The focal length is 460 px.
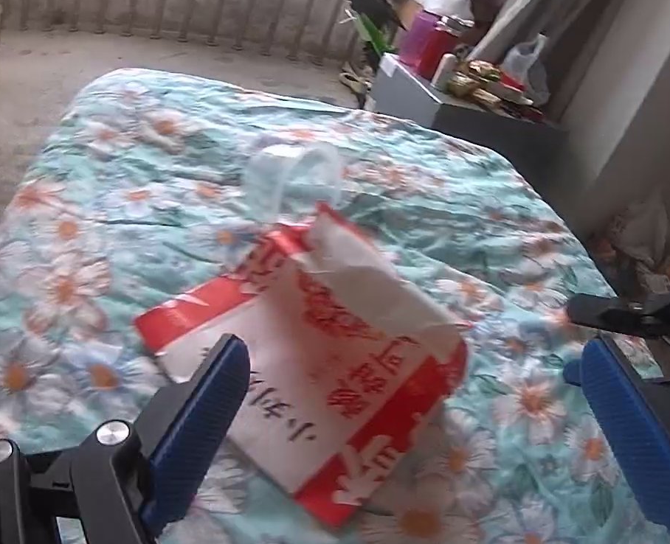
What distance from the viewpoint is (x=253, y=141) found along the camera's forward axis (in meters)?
0.44

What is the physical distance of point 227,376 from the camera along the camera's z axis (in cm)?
10.9

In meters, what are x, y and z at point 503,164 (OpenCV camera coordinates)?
(0.238, -0.153, 0.600)

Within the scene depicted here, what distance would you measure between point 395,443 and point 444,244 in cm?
22.3

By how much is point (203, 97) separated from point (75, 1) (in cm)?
197.7

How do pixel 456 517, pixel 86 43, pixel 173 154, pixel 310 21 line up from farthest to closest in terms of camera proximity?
1. pixel 310 21
2. pixel 86 43
3. pixel 173 154
4. pixel 456 517

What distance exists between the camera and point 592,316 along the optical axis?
217 millimetres

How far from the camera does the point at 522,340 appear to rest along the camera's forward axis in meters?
0.35

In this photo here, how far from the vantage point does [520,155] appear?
1.30m

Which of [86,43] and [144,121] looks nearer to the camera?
[144,121]

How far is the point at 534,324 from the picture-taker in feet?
1.20

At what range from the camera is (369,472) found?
9.48 inches

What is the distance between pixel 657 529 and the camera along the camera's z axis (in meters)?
0.24

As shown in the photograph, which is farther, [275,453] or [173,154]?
[173,154]

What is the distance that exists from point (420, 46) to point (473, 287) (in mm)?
1038

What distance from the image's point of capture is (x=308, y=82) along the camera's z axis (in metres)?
2.02

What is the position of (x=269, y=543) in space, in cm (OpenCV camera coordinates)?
(-3.8, 13.6, 19.7)

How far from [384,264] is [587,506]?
0.746ft

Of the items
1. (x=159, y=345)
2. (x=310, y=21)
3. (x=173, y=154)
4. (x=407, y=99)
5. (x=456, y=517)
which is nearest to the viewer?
(x=456, y=517)

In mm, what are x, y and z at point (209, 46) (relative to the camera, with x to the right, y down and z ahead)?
(-670, -1096, 2015)

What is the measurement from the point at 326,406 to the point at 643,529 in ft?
0.85

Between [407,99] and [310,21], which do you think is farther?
[310,21]

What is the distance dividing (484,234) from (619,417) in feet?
1.25
